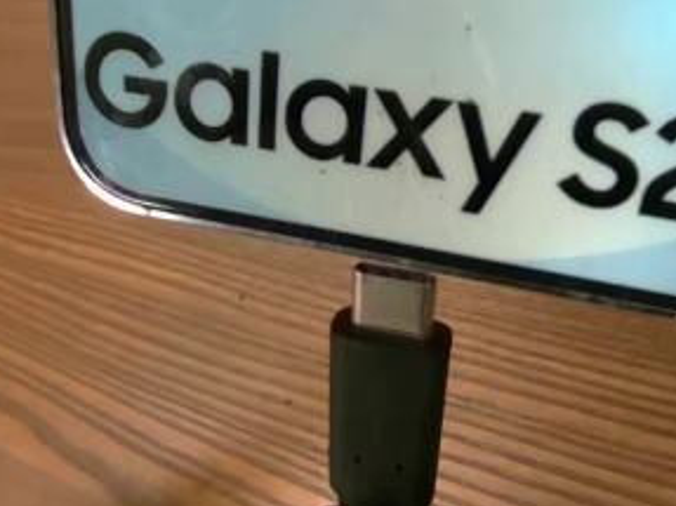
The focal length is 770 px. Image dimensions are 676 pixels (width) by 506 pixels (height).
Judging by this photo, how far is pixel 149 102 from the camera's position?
0.236 feet

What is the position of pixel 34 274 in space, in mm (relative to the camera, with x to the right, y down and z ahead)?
(-168, 12, 433)

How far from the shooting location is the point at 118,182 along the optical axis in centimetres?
7.6

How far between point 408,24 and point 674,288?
31 millimetres

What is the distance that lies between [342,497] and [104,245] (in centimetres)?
34.1

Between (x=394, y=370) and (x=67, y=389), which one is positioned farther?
(x=67, y=389)

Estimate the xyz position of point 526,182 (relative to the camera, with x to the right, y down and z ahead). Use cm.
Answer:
(1.6, -0.6, 6.4)

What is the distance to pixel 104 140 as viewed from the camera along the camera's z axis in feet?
0.246

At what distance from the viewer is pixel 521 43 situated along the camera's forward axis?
0.061 metres

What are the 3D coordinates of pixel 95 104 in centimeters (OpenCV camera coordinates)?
(-2.3, -1.4, 7.4)

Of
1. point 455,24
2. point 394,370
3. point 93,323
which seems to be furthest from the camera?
point 93,323

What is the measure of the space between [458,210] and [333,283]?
265 millimetres

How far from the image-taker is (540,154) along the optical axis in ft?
0.205

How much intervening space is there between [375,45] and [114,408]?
1.232 ft

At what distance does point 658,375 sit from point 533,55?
23.2 centimetres

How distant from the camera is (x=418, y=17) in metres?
0.063

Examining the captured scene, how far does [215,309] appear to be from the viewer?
366 millimetres

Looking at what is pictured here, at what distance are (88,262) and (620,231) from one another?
38.0 centimetres

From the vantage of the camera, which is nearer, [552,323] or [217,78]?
[217,78]

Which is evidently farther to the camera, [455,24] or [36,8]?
[36,8]

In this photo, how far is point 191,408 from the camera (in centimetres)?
37.8

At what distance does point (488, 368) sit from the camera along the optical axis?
0.296m

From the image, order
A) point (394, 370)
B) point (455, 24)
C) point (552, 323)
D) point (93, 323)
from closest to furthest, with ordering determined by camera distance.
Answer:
1. point (455, 24)
2. point (394, 370)
3. point (552, 323)
4. point (93, 323)
